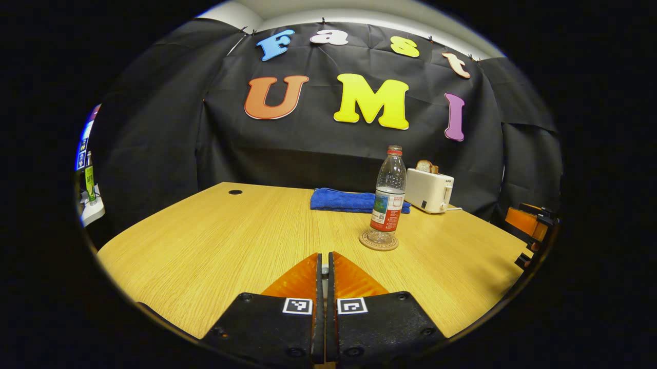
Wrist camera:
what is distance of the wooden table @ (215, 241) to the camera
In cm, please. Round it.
Its depth is about 22 cm.
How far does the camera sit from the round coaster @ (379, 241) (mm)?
That's 292 mm.
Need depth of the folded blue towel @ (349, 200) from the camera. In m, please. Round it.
The camera is 0.48 m from the folded blue towel @ (349, 200).
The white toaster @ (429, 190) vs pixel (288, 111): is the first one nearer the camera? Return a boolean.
True
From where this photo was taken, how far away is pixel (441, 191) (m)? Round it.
0.45 m or so.
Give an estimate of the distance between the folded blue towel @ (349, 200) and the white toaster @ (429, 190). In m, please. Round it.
Roughly 0.28 m in a straight line.
